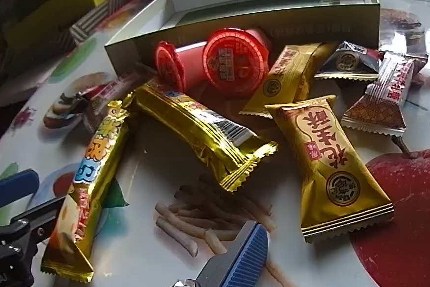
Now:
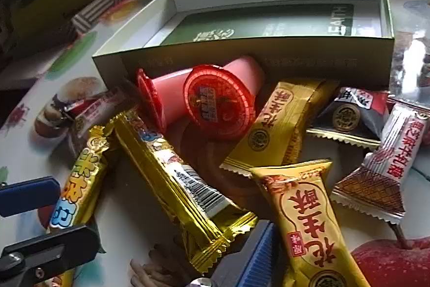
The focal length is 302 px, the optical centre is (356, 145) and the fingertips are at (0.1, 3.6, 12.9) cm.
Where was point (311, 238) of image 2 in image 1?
[324, 145]
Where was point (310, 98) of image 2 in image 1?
[313, 52]
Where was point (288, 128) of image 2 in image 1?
[297, 74]
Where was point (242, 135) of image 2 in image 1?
[257, 88]
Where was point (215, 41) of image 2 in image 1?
[225, 18]
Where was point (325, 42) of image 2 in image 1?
[321, 10]
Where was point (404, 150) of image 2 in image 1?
[399, 80]
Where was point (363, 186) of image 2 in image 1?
[368, 110]
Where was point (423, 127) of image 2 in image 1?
[412, 65]
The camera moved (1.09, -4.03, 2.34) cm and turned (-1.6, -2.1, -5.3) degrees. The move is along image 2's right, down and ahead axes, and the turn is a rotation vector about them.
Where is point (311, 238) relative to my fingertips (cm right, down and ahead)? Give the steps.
Same point in image 1: (324, 145)
Lens distortion: small
With the camera's turn undone = (324, 145) rotated by (1.6, 2.1, 5.3) degrees = (336, 134)
Shift in y = 134 − 238 = -104 px
Pixels from centre = 134 − 145 = -11 px
Depth = (focal length × move down − pixels from centre × move ahead) / shift = (302 × (-4.03) − (-11) × 2.34) / (-104) = (-1217.06 − (-25.74)) / (-104) = -1191.32 / (-104) = 11.5 cm
Right of the camera = (x − centre x) × depth / focal length = (311 − 356) × 11.5 / 302 = -1.7 cm
Down from the camera = (y − centre y) × depth / focal length = (238 − 145) × 11.5 / 302 = 3.5 cm
Offset = (right, down, depth) − fingertips = (-1.7, 3.5, 11.5) − (0.1, 3.6, 12.9) = (-1.8, -0.1, -1.4) cm
If I closed now, would that point be between the fingertips? yes
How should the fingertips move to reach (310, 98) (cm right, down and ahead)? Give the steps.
Same point in image 1: (313, 52)
Lens distortion: small
With the camera's turn undone = (313, 52) rotated by (1.6, 2.1, 5.3) degrees = (333, 40)
Shift in y = 40 − 98 = -58 px
Pixels from centre = 40 − 145 = -105 px
Depth = (focal length × move down − pixels from centre × move ahead) / shift = (302 × (-4.03) − (-105) × 2.34) / (-58) = (-1217.06 − (-245.7)) / (-58) = -971.36 / (-58) = 16.7 cm
Right of the camera = (x − centre x) × depth / focal length = (310 − 356) × 16.7 / 302 = -2.5 cm
Down from the camera = (y − centre y) × depth / focal length = (98 − 145) × 16.7 / 302 = -2.6 cm
Offset = (right, down, depth) − fingertips = (-2.5, -2.6, 16.7) − (0.1, 3.6, 12.9) = (-2.6, -6.2, 3.8) cm
If I closed now, would that point be between the fingertips? no
